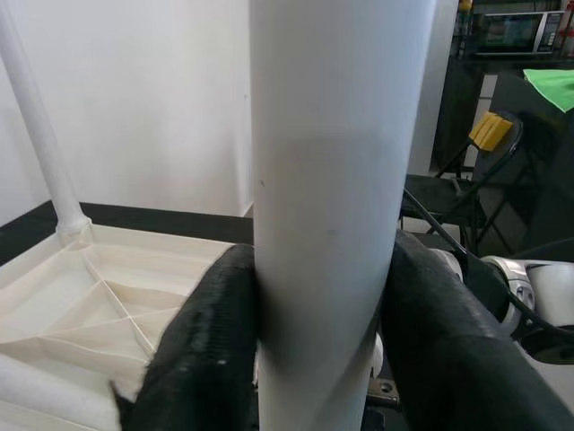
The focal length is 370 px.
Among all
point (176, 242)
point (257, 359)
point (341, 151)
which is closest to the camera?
point (341, 151)

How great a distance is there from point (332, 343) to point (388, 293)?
16 mm

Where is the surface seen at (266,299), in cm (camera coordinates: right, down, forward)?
(-0.5, 1.7, 7.7)

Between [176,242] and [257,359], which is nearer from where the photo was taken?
[257,359]

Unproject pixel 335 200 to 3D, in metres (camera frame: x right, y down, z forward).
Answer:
(0.008, -0.003, 0.063)

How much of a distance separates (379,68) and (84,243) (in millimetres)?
629

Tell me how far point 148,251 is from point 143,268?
36 millimetres

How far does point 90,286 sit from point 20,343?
0.335 feet

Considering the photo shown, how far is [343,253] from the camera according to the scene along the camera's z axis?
6.7 centimetres

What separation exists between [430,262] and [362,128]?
0.03 metres

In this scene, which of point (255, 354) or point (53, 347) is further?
point (53, 347)

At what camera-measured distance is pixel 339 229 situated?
65 mm

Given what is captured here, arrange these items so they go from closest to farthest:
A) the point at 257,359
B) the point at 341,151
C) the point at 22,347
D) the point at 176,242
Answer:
the point at 341,151, the point at 257,359, the point at 22,347, the point at 176,242

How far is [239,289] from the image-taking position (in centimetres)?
7.2

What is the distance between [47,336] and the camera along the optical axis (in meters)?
0.41

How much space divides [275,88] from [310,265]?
32 mm

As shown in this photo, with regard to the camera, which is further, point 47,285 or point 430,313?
point 47,285

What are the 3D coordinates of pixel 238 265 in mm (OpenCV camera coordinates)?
(-11, 10, 78)

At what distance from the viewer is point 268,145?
67 mm

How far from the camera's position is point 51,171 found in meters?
0.56

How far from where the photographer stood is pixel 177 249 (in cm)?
55.5

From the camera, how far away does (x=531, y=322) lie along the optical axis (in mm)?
273

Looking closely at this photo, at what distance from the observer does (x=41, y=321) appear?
1.420ft
